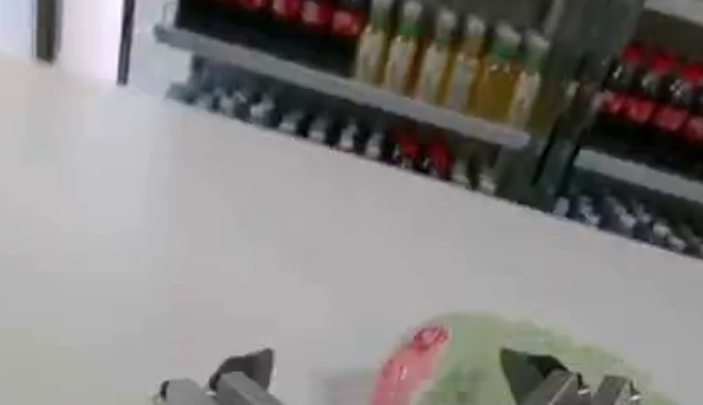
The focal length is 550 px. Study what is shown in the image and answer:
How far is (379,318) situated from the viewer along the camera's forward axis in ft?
1.175

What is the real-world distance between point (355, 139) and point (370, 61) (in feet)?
0.721

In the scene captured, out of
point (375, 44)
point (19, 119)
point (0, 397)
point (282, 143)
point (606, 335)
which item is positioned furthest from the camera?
point (375, 44)

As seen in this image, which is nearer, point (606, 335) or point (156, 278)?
point (156, 278)

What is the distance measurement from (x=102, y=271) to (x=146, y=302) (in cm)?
3.8

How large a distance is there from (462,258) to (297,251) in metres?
0.143

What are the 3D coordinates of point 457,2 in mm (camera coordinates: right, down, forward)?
(281, -526, 1472)

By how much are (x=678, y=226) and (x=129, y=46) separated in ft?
4.730

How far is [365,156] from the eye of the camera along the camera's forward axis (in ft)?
4.425

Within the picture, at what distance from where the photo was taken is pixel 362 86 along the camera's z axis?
4.146ft

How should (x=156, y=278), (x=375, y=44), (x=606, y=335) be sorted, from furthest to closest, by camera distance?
1. (x=375, y=44)
2. (x=606, y=335)
3. (x=156, y=278)

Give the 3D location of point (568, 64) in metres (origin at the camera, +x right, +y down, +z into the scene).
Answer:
(0.467, -0.297, 1.194)

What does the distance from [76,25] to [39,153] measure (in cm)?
177.0

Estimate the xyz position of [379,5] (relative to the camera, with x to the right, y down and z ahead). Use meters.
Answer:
(0.061, -0.435, 1.240)

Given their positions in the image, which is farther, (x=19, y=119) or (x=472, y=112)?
(x=472, y=112)

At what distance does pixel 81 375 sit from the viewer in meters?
0.259

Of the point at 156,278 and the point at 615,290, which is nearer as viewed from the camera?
the point at 156,278

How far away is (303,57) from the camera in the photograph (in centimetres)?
128.5

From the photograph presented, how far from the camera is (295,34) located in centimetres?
128.4

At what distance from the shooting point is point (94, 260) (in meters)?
0.338

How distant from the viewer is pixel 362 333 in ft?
1.116

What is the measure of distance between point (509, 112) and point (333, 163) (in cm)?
82.6

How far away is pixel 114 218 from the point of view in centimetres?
38.4
